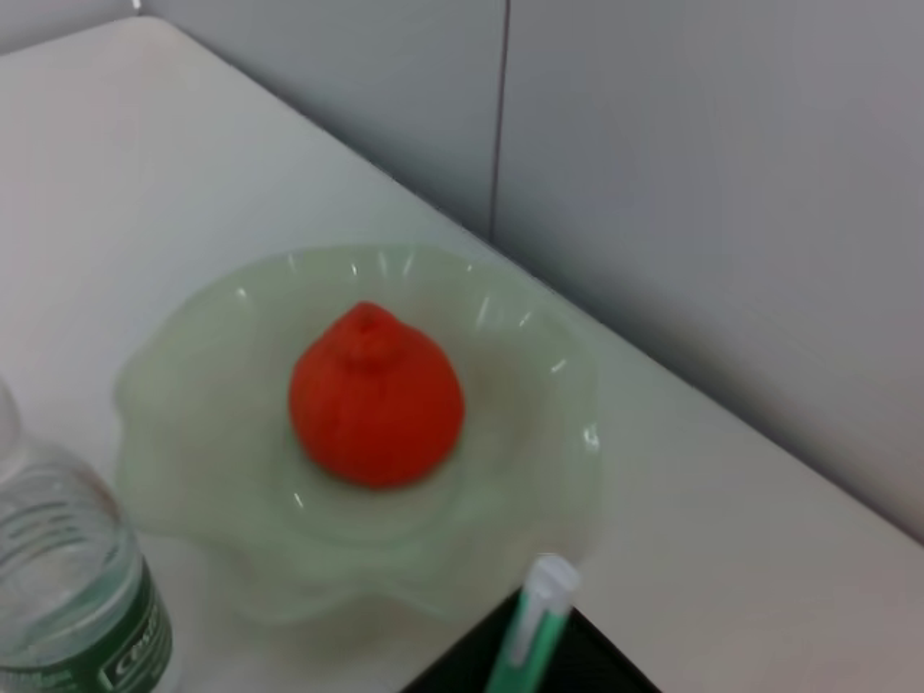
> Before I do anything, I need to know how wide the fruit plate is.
approximately 23.0 cm
